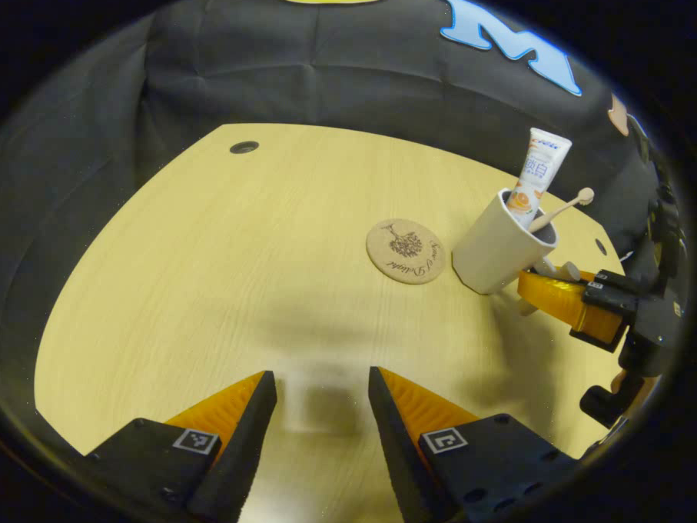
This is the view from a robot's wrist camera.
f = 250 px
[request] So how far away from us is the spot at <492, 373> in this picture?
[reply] roughly 20 cm
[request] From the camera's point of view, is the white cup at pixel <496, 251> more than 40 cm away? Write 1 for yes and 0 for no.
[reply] 0
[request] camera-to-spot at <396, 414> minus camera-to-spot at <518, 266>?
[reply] roughly -11 cm
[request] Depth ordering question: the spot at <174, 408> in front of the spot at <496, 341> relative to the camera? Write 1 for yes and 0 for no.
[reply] 1
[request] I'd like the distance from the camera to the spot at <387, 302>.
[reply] roughly 24 cm
